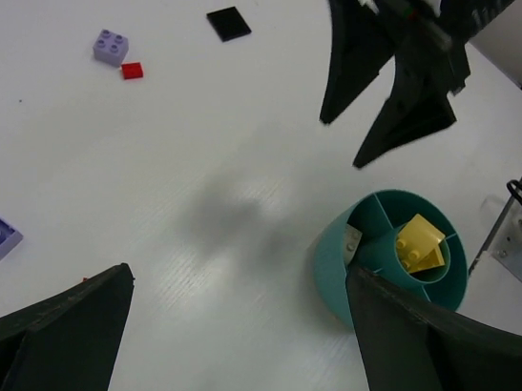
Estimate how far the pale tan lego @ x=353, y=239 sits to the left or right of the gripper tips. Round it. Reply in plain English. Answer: The left/right displacement of the pale tan lego @ x=353, y=239 relative to the tool tip is 12 cm to the right.
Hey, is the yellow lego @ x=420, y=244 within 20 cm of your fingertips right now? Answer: no
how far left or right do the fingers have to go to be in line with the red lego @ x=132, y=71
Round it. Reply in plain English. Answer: Taken left-right from the claw, the red lego @ x=132, y=71 is located 14 cm to the left.
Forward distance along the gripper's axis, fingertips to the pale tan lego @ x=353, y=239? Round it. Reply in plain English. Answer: Projected onto the approach axis, the distance from the fingertips to the pale tan lego @ x=353, y=239 comes to 18 cm.
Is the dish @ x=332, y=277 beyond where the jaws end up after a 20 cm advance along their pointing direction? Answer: no
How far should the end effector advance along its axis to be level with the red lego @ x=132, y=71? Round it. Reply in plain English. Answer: Ignoring sideways offset, the red lego @ x=132, y=71 is ahead of the fingertips along the gripper's axis by 36 cm.
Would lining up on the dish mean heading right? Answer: yes
